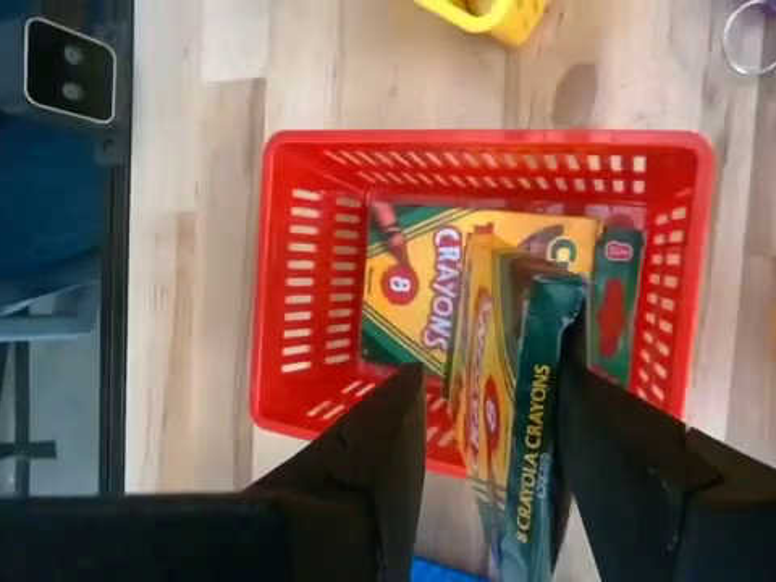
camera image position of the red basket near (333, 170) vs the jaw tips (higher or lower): higher
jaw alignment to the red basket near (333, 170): left: 5.7 centimetres, up: 2.7 centimetres
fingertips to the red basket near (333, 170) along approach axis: 12.0 centimetres
